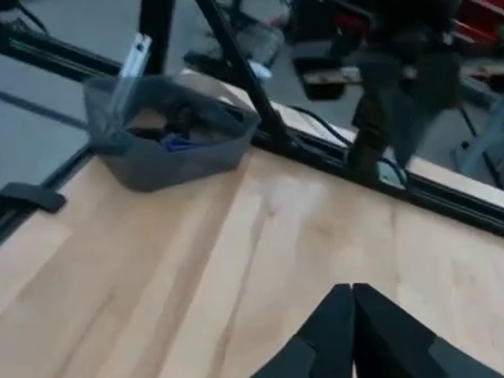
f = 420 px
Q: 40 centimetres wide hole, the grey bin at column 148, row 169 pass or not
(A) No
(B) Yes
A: B
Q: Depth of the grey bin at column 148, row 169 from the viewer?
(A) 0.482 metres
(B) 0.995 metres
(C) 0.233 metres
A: A
